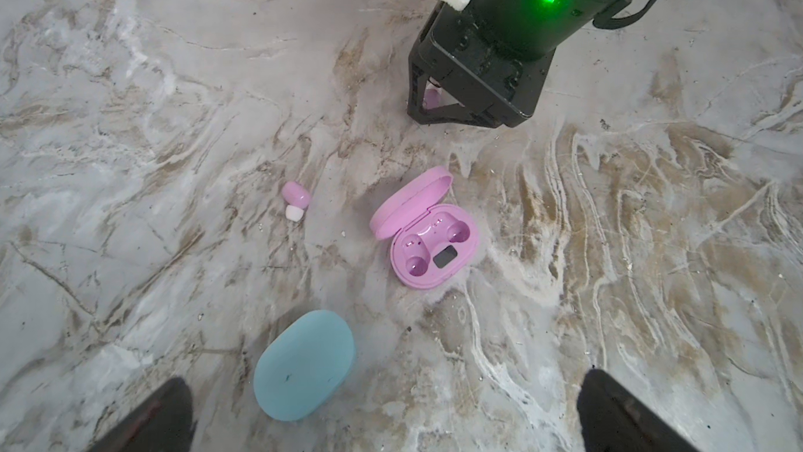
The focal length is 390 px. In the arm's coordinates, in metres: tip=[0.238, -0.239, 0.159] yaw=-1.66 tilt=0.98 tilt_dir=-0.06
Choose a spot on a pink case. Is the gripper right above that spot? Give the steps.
Pink case: at (431, 226)
Spot straight below the gripper: (391, 409)
Gap right in the image ≈ 0.028 m
Gap up in the image ≈ 0.094 m
Image right, in the arm's axes = (cos(yaw), sin(yaw)) = (cos(-1.66), sin(-1.66)) = (-0.089, -0.996)
Image up, in the arm's axes = (-sin(yaw), cos(yaw)) = (0.996, -0.089)
Move = gap right * image right + gap up * image up = 0.028 * (-0.089, -0.996) + 0.094 * (0.996, -0.089) = (0.091, -0.036) m
Goal = tip + move = (0.238, -0.239) + (0.091, -0.036) = (0.329, -0.275) m
Distance to move = sqrt(0.091^2 + (-0.036)^2) = 0.098 m
Lined up (within 0.02 m)? 0.098 >= 0.02, so no
